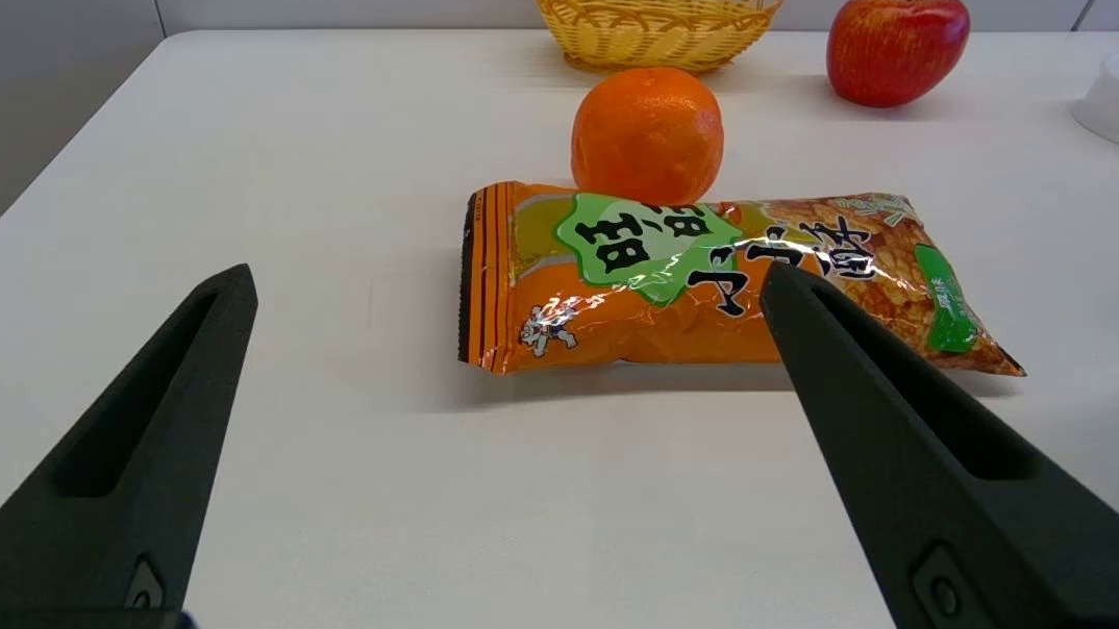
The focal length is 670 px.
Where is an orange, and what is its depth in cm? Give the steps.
Location: (647, 135)
Opposite edges: (571, 135), (723, 135)
Apparent span = 723 - 571 = 152 px
Real span ≈ 7.2 cm
Depth = focal length * real span / apparent span = 670 * 7.2 / 152 = 31.7 cm
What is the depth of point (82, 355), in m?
0.284
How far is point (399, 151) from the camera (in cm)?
42.1
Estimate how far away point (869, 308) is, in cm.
25.6
